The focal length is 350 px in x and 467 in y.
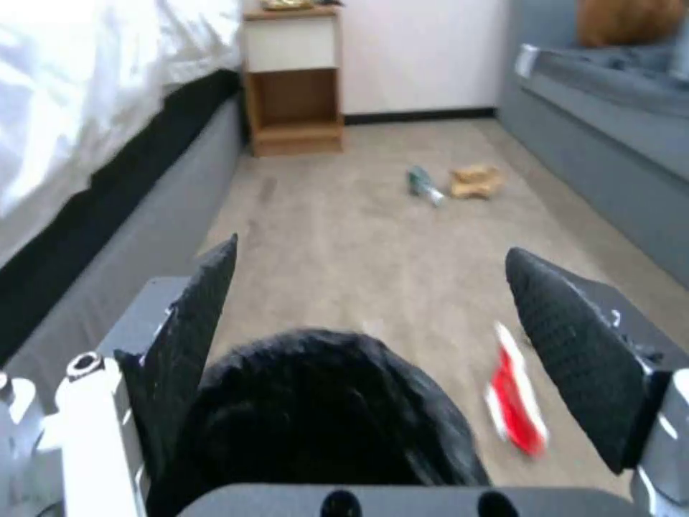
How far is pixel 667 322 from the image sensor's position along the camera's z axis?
2.465ft

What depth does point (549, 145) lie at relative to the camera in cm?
132.6

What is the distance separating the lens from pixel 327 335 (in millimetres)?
337

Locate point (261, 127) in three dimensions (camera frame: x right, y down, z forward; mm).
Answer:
(-380, -446, 1596)

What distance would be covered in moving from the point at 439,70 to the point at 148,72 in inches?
55.76

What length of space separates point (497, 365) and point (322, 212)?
2.177 ft

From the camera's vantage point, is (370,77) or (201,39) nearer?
(201,39)

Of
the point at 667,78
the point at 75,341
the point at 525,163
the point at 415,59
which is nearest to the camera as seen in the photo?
the point at 75,341

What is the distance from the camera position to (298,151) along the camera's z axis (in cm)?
156.0

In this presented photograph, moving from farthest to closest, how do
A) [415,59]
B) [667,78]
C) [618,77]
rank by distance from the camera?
1. [415,59]
2. [618,77]
3. [667,78]

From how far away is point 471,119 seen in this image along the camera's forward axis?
1829mm

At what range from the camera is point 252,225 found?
3.648 ft

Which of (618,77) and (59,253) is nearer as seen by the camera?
(59,253)

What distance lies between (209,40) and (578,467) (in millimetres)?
1217

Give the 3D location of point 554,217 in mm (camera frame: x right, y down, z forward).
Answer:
(652, -95, 1086)

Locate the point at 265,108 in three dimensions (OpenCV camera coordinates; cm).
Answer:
(-39.2, -55.4, 173.5)

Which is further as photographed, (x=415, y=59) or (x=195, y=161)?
(x=415, y=59)

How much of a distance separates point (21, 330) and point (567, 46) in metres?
1.974

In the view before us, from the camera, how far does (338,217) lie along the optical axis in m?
1.137

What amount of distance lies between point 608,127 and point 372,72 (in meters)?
1.064

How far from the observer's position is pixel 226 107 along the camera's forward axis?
54.88 inches

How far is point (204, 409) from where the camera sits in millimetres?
319

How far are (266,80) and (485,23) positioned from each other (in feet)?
3.532
